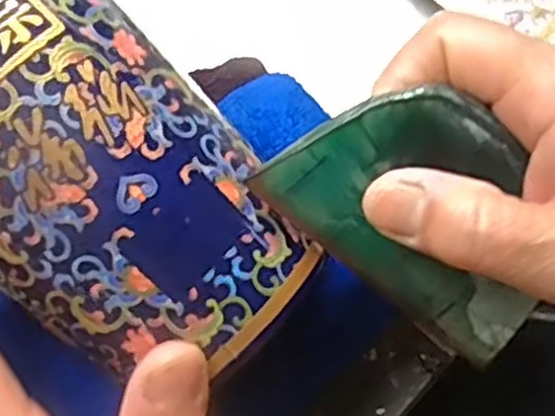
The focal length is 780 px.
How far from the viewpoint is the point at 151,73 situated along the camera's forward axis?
0.700ft

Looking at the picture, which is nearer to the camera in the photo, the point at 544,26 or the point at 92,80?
the point at 92,80

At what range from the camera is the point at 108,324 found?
20.8 centimetres

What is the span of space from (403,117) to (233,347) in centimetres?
7.6

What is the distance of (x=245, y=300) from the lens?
20.7cm

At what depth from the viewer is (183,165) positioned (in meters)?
0.207

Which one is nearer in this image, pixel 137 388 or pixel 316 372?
pixel 137 388

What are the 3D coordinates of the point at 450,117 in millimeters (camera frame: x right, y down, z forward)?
(46, -24, 205)

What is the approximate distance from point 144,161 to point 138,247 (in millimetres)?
22

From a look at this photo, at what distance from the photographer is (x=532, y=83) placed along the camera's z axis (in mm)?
196

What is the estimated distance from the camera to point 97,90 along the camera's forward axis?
0.659 feet

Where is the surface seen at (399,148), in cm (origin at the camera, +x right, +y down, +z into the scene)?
(3.3, -1.6, 20.7)

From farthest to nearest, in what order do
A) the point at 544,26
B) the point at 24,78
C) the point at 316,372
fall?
the point at 544,26, the point at 316,372, the point at 24,78

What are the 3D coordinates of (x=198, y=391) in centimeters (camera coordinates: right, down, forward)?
(-2.1, 4.8, 20.4)

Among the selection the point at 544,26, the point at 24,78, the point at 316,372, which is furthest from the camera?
the point at 544,26

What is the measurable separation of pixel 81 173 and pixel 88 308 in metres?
0.036

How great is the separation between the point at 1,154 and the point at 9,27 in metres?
0.032

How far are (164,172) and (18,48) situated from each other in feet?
0.154

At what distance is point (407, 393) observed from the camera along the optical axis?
0.958ft

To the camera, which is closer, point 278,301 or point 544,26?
point 278,301

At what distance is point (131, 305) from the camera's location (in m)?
0.204

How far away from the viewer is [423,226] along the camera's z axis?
0.663 ft
